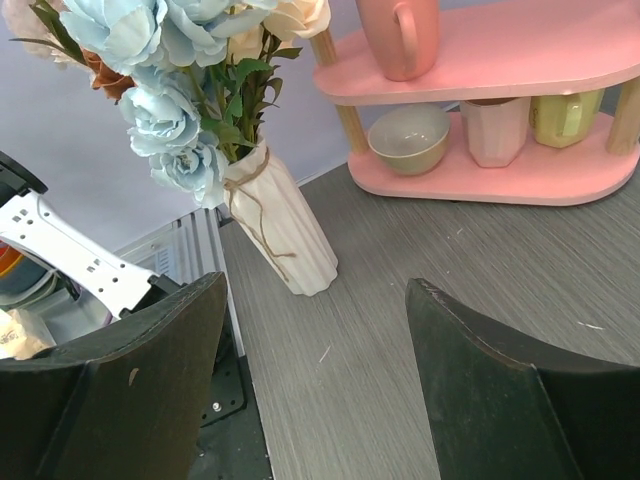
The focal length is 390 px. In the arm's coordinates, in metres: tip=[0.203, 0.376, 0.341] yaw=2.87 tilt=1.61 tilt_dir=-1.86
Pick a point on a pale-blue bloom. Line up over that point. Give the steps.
Pale-blue bloom: pixel (163, 114)
Spot straight below the gripper: (423, 471)
Error right in the image ≈ -0.099 m
Error up in the image ≈ 0.145 m
Image right, in the arm's axes = (cos(yaw), sin(yaw)) = (cos(2.87), sin(2.87)) = (-0.963, 0.268)
Image up, in the arm's axes = (-sin(yaw), cos(yaw)) = (-0.268, -0.963)
Move = error right × image right + error up × image up = -0.099 × (-0.963, 0.268) + 0.145 × (-0.268, -0.963) = (0.056, -0.166) m
Goal = tip + move = (0.203, 0.376) + (0.056, -0.166) = (0.259, 0.210) m
Length of the move = √(0.056² + (-0.166)²) = 0.175 m
Lined up before the move (within 0.02 m)? 0.175 ≥ 0.02, so no
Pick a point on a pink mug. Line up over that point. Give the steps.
Pink mug: pixel (401, 27)
Spot straight below the gripper: (423, 471)
Error right in the image ≈ 0.069 m, ignoring height (the point only appears left of the landing spot because of the viewpoint)
Error up in the image ≈ 0.305 m
Image right, in the arm's axes = (cos(yaw), sin(yaw)) = (cos(2.87), sin(2.87)) = (-0.963, 0.268)
Image up, in the arm's axes = (-sin(yaw), cos(yaw)) = (-0.268, -0.963)
Move = error right × image right + error up × image up = 0.069 × (-0.963, 0.268) + 0.305 × (-0.268, -0.963) = (-0.148, -0.275) m
Goal = tip + move = (0.203, 0.376) + (-0.148, -0.275) = (0.055, 0.101) m
Length of the move = √((-0.148)² + (-0.275)²) = 0.312 m
Lined up before the move (within 0.02 m)? 0.312 ≥ 0.02, so no
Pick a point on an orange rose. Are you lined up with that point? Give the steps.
Orange rose: pixel (116, 84)
Spot straight below the gripper: (423, 471)
Error right in the image ≈ -0.138 m
Error up in the image ≈ 0.180 m
Image right, in the arm's axes = (cos(yaw), sin(yaw)) = (cos(2.87), sin(2.87)) = (-0.963, 0.268)
Image up, in the arm's axes = (-sin(yaw), cos(yaw)) = (-0.268, -0.963)
Move = error right × image right + error up × image up = -0.138 × (-0.963, 0.268) + 0.180 × (-0.268, -0.963) = (0.085, -0.210) m
Goal = tip + move = (0.203, 0.376) + (0.085, -0.210) = (0.288, 0.166) m
Length of the move = √(0.085² + (-0.210)²) = 0.227 m
Lined up (within 0.02 m)? 0.227 ≥ 0.02, so no
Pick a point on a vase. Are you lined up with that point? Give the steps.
Vase: pixel (265, 202)
Spot straight below the gripper: (423, 471)
Error right in the image ≈ -0.100 m
Error up in the image ≈ 0.213 m
Image right, in the arm's axes = (cos(yaw), sin(yaw)) = (cos(2.87), sin(2.87)) = (-0.963, 0.268)
Image up, in the arm's axes = (-sin(yaw), cos(yaw)) = (-0.268, -0.963)
Move = error right × image right + error up × image up = -0.100 × (-0.963, 0.268) + 0.213 × (-0.268, -0.963) = (0.039, -0.232) m
Goal = tip + move = (0.203, 0.376) + (0.039, -0.232) = (0.242, 0.144) m
Length of the move = √(0.039² + (-0.232)²) = 0.235 m
Lined up (within 0.02 m)? 0.235 ≥ 0.02, so no
